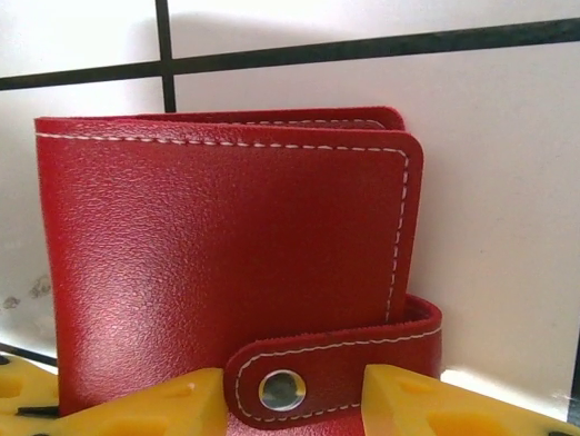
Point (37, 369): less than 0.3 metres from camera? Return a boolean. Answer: true
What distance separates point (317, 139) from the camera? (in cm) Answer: 7.8 centimetres
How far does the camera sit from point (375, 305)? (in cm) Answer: 8.6 centimetres
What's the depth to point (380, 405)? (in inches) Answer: 3.1 inches
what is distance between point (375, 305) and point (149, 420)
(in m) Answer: 0.045 metres
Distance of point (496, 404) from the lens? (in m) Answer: 0.070 metres
